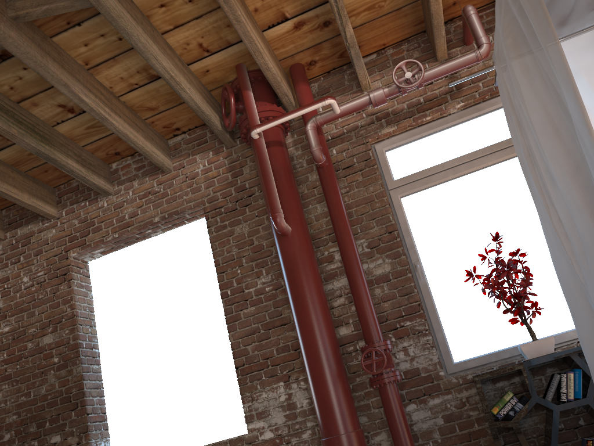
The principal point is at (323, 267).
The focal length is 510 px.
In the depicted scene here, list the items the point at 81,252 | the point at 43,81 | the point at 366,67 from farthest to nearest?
the point at 81,252
the point at 366,67
the point at 43,81

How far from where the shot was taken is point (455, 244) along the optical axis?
3563mm

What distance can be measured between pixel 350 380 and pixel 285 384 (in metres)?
0.46

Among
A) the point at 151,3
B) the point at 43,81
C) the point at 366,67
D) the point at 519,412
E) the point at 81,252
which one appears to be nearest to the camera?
the point at 519,412

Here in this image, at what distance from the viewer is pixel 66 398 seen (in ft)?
13.3

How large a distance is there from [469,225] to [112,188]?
2980 mm

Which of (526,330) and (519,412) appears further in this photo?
(526,330)

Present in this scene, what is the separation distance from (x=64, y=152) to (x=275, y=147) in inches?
65.1

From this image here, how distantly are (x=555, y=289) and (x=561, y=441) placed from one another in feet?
3.06

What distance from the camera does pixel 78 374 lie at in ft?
13.4

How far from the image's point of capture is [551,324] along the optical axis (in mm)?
3273

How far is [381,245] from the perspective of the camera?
3621mm

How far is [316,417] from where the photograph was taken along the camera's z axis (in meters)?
3.47

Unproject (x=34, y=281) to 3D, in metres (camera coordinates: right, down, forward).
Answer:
(-2.49, 0.13, 4.42)

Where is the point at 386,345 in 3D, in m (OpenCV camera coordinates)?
(0.40, 0.49, 3.19)

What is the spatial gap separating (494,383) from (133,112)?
3.25m

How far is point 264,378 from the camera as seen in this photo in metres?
3.64

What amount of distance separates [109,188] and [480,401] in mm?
3392

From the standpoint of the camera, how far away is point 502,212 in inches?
139

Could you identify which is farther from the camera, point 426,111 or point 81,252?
point 81,252

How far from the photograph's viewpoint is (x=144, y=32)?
10.1 ft

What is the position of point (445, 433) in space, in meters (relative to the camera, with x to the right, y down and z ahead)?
(0.78, 1.05, 3.22)

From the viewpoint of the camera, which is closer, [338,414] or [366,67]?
[338,414]
